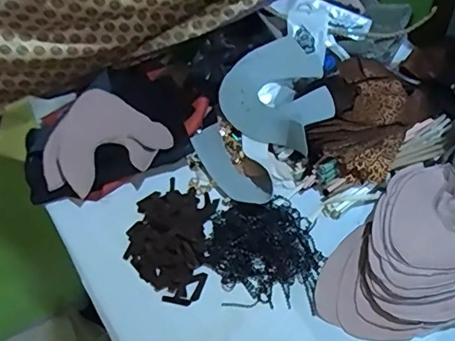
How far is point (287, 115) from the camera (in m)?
0.73
